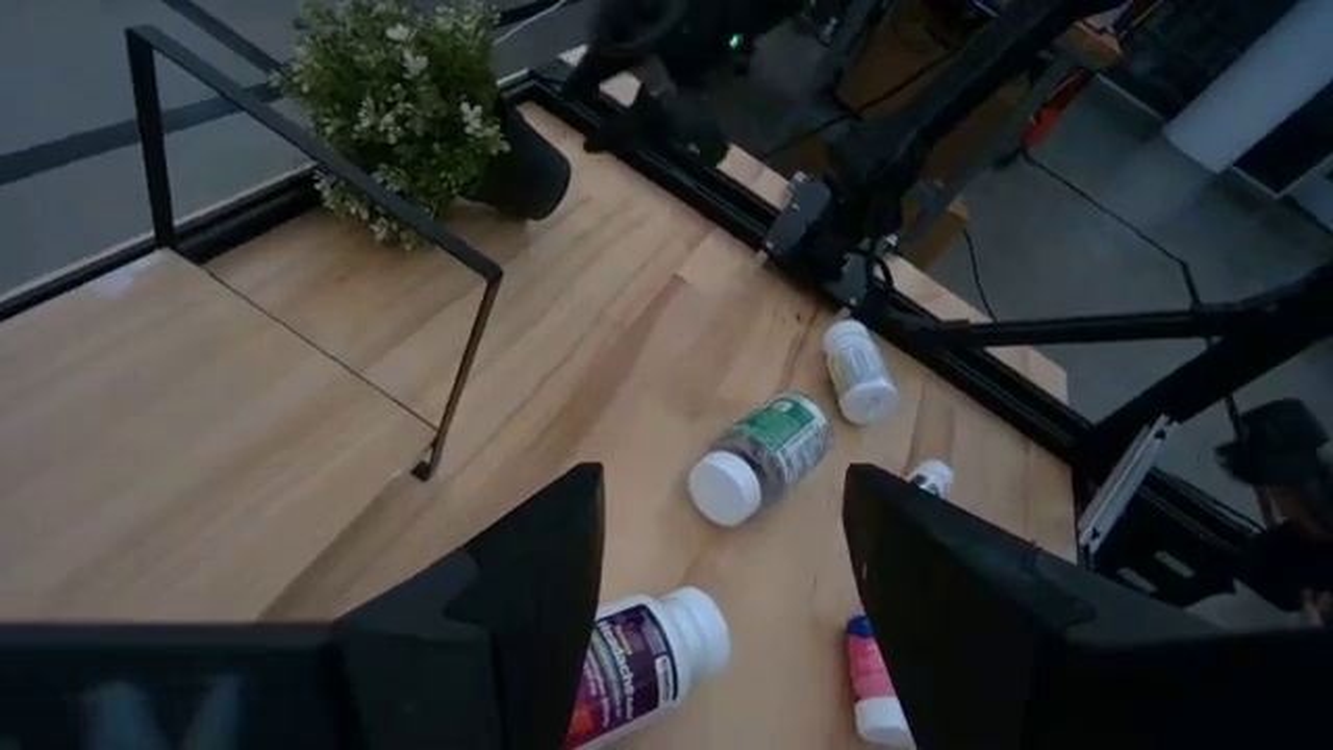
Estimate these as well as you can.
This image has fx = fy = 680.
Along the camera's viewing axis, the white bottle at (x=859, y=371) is 60.6 centimeters out.
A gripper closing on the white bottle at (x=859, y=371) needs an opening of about 4.6 centimeters.
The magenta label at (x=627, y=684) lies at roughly 33.2 centimeters from the camera.
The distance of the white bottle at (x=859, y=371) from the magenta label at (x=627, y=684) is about 36.9 centimeters.
